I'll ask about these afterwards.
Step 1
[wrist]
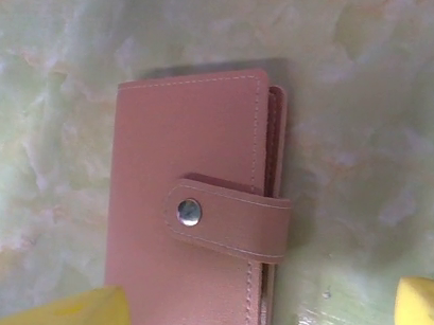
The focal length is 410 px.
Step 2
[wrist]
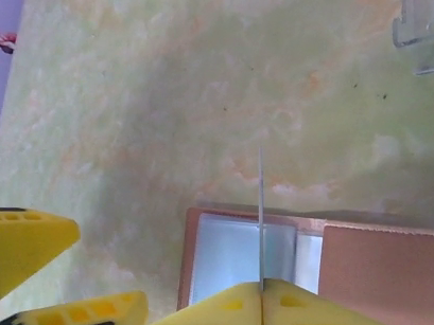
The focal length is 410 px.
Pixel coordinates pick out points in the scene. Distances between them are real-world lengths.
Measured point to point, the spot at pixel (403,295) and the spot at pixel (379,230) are 28 mm apart.
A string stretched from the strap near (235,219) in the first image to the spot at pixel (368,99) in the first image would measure 62 mm.
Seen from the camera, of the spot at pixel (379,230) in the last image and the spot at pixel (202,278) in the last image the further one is the spot at pixel (202,278) in the last image.
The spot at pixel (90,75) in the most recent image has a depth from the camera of 419 mm.
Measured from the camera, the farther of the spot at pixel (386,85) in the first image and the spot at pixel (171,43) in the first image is the spot at pixel (171,43) in the first image.
